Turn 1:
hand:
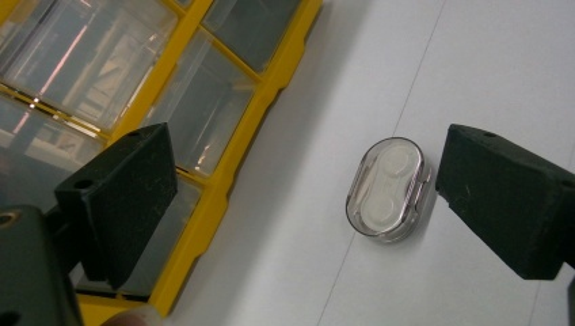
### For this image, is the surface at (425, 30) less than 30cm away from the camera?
yes

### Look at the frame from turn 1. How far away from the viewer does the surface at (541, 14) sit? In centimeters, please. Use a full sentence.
Seen from the camera, the surface at (541, 14) lies at a depth of 17.6cm.

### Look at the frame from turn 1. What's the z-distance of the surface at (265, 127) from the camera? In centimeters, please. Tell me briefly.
The surface at (265, 127) is at a depth of 31.2cm.

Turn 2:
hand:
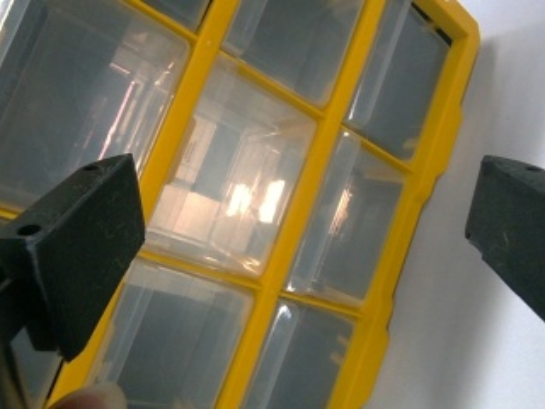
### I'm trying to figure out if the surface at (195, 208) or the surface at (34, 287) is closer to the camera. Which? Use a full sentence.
Weighing the surface at (195, 208) against the surface at (34, 287) for camera distance, the nearer is the surface at (34, 287).

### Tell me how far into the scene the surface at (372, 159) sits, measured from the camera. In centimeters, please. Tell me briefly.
The surface at (372, 159) is at a depth of 27.2cm.

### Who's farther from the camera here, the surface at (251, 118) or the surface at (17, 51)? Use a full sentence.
Given the surface at (251, 118) and the surface at (17, 51), the farther one from the lens is the surface at (251, 118).

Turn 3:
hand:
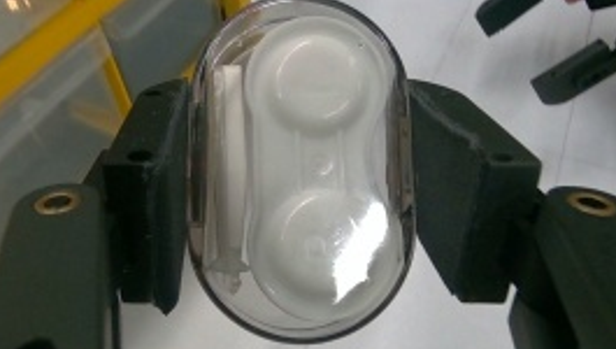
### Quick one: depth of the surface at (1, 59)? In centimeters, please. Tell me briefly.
The scene depth at the surface at (1, 59) is 21.1cm.

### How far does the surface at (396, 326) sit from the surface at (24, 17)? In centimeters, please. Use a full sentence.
The 3D distance between the surface at (24, 17) and the surface at (396, 326) comes to 23.1cm.

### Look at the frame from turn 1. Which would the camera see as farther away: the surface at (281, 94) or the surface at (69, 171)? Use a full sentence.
Of the surface at (281, 94) and the surface at (69, 171), the one with the larger depth is the surface at (281, 94).

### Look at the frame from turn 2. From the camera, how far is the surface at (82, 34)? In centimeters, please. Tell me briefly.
The depth of the surface at (82, 34) is 18.1cm.

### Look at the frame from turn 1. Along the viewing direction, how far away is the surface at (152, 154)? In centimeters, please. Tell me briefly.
Measured from the camera, the surface at (152, 154) is 8.2cm away.

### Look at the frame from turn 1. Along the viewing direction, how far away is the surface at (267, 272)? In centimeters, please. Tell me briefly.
Measured from the camera, the surface at (267, 272) is 22.1cm away.

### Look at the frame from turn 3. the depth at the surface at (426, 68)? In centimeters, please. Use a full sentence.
The estimated depth of the surface at (426, 68) from the camera is 38.8cm.

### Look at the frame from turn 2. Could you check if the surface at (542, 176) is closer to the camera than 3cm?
no

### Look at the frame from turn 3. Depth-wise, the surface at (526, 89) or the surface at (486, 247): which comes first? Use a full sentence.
Between the surface at (526, 89) and the surface at (486, 247), the one that comes first in depth is the surface at (486, 247).

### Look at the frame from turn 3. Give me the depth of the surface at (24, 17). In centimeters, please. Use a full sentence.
Seen from the camera, the surface at (24, 17) lies at a depth of 21.8cm.

